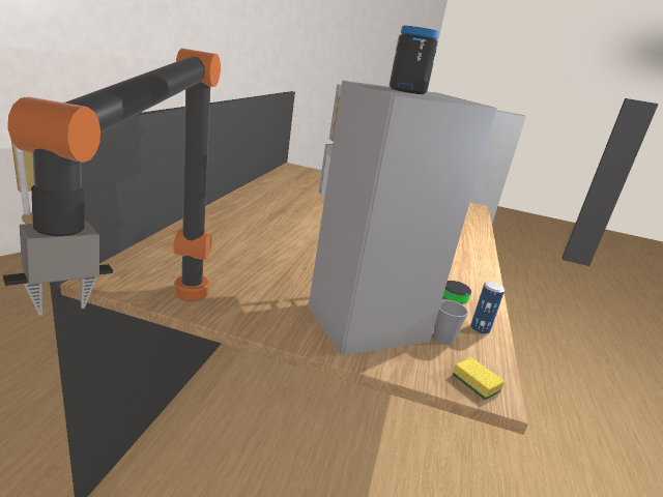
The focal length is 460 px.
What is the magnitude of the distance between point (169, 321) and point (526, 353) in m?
2.159

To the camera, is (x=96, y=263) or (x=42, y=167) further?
(x=96, y=263)

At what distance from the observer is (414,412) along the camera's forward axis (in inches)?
79.20

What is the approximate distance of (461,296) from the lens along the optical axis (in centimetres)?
131.8

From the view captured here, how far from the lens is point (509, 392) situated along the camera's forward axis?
3.259 feet

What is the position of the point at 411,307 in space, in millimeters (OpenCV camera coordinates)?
(185, 135, 1048)

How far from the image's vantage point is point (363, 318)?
1001 mm

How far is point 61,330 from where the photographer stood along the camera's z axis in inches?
45.54

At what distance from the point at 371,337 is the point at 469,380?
0.755 feet

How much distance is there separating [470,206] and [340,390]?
110.2 cm

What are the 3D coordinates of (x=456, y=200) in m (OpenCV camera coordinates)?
(0.264, -0.102, 0.962)

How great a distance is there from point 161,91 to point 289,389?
61.28 inches

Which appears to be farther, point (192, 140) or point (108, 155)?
point (108, 155)

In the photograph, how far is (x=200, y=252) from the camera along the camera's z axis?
3.545 ft

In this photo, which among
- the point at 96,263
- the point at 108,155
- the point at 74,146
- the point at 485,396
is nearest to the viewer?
the point at 74,146

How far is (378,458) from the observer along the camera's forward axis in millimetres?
1756

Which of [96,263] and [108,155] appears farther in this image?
[108,155]

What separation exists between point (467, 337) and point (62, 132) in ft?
3.268

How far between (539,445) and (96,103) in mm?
2073

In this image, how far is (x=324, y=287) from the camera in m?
1.091

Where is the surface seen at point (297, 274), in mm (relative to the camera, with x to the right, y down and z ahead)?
(-99, 78, 1345)

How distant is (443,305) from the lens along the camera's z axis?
1148 mm

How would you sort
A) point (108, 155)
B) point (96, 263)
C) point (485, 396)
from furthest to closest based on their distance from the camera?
point (108, 155), point (485, 396), point (96, 263)
